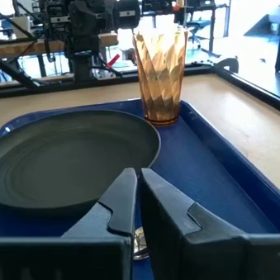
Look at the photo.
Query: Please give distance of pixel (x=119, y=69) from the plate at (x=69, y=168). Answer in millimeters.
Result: 567
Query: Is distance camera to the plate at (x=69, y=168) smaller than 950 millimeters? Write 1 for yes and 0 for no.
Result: 1
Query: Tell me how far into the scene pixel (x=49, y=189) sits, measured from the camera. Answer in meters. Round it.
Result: 0.34
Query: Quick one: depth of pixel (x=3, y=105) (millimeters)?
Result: 681
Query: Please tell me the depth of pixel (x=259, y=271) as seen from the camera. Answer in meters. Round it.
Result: 0.04
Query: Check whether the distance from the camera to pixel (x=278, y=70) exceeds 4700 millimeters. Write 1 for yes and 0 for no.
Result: 0
